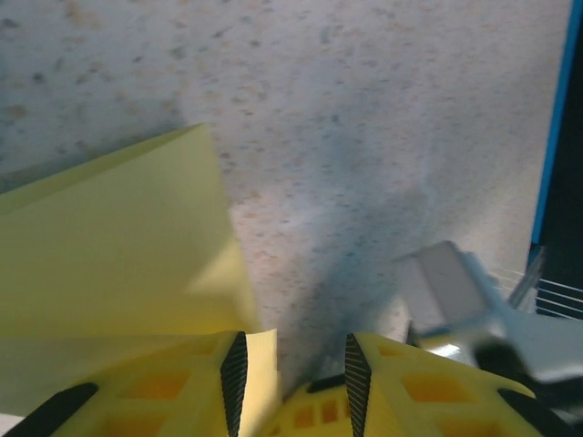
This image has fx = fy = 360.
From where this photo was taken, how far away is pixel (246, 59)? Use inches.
5 inches
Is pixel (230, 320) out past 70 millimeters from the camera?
yes
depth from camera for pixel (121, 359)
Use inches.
4 inches
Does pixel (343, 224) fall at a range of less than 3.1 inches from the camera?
no
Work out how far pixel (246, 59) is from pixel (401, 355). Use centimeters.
10 centimeters
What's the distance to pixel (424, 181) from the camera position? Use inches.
9 inches
